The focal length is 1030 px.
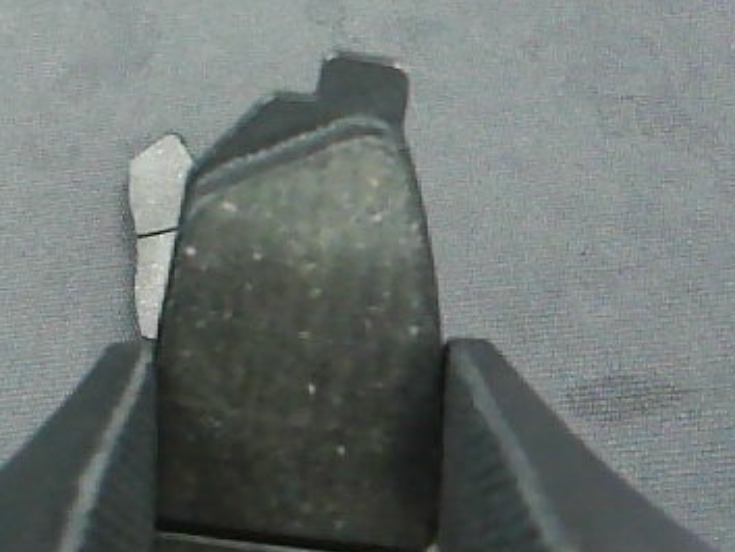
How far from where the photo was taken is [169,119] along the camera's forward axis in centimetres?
45.5

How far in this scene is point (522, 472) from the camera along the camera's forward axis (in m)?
0.09

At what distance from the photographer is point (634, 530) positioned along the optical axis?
8.6 centimetres

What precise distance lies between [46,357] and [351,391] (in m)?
0.31

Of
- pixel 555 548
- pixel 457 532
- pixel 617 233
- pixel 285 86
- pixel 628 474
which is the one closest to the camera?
pixel 555 548

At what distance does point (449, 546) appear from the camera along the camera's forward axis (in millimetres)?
118

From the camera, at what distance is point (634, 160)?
0.43m

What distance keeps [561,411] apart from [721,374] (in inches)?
2.35

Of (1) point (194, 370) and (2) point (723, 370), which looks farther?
(2) point (723, 370)

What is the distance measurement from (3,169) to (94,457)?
0.38m

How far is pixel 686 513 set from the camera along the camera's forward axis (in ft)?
1.21

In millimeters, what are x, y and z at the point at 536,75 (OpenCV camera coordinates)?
(75, -89, 456)

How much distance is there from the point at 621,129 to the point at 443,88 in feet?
0.26

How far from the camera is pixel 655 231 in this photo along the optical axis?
418mm

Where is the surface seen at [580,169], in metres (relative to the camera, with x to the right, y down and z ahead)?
(0.088, -0.045, 0.433)

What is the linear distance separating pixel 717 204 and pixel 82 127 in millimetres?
273

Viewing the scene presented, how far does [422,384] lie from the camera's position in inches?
4.86

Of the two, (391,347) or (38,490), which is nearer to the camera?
(38,490)

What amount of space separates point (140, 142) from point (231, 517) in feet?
1.15

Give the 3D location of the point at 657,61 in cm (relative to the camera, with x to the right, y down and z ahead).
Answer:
(12.7, -9.5, 45.7)

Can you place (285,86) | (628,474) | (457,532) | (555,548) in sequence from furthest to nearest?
(285,86)
(628,474)
(457,532)
(555,548)

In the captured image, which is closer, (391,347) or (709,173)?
(391,347)

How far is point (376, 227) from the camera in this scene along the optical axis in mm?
125
